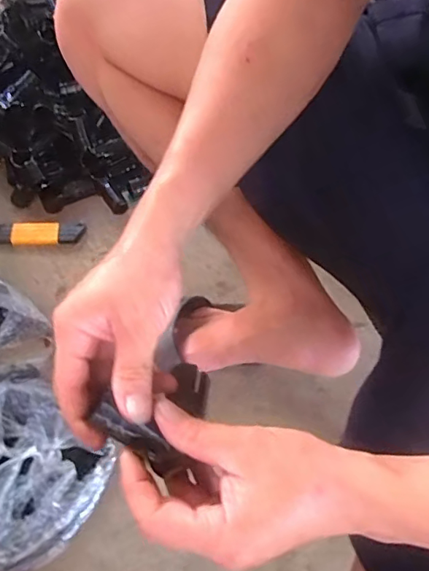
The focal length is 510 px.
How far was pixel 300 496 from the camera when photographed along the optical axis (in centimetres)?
31.0

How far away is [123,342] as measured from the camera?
1.087 ft

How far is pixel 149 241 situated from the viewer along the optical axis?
0.35 m

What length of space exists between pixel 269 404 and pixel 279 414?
1.6cm

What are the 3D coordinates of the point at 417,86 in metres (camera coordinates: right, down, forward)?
(0.150, -0.152, 0.394)

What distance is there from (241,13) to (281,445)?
288mm

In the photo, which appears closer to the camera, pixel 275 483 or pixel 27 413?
pixel 275 483

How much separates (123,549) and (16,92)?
60.8cm

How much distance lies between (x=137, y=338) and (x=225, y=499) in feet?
0.36

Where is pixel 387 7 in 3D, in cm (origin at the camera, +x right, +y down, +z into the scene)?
(14.7, -24.2, 44.6)

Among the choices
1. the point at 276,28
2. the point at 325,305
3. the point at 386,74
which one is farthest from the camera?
the point at 325,305

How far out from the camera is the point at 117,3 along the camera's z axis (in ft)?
1.44

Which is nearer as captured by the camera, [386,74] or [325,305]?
[386,74]

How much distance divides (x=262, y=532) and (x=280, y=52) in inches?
12.10

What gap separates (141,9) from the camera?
43.3 centimetres

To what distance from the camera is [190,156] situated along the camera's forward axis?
14.17 inches

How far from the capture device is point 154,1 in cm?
43.1

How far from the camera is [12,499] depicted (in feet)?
1.84

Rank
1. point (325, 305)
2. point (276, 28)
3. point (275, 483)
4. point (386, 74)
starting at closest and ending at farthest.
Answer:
1. point (275, 483)
2. point (276, 28)
3. point (386, 74)
4. point (325, 305)

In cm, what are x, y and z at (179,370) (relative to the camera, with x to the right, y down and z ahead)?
(-3.1, 6.5, 40.4)

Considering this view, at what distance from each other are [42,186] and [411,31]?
50.0 centimetres

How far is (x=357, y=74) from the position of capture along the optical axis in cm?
45.0
